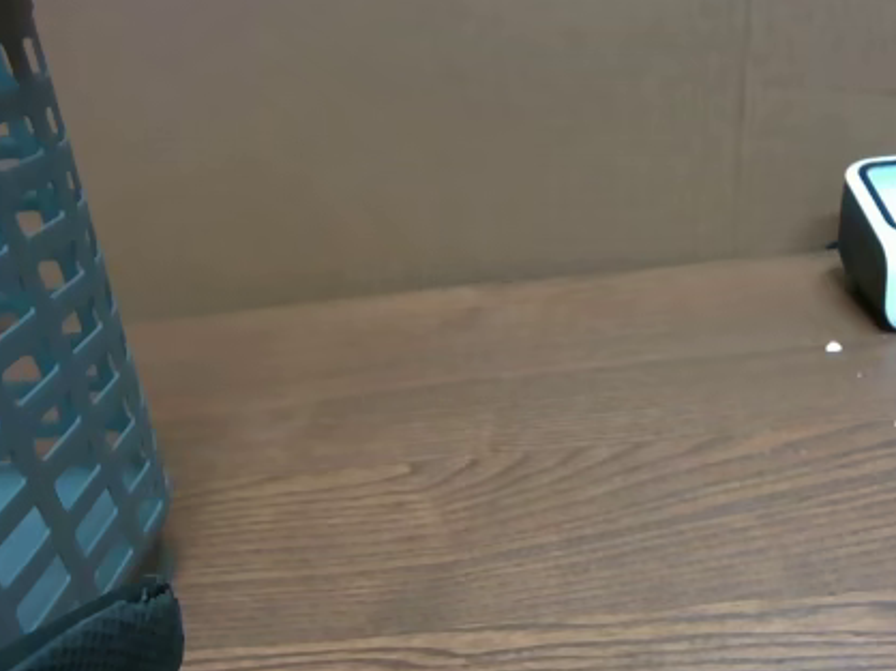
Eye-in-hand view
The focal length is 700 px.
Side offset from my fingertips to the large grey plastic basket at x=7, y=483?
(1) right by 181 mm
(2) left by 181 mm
2
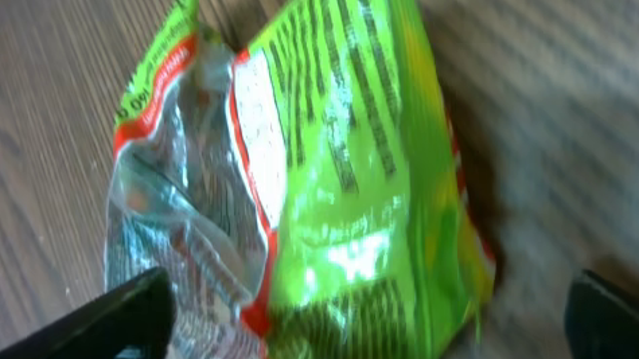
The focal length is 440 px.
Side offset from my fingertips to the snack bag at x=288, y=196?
Left by 20 mm.
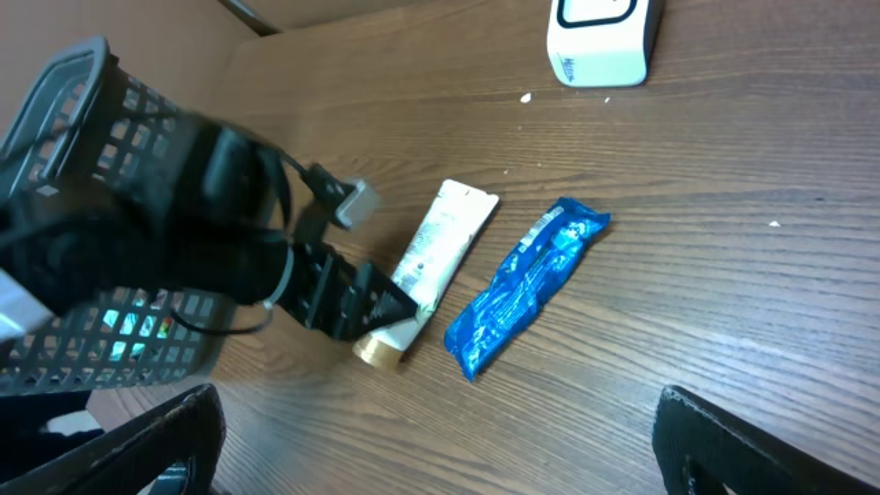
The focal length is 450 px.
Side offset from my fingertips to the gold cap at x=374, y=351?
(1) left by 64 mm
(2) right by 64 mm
1
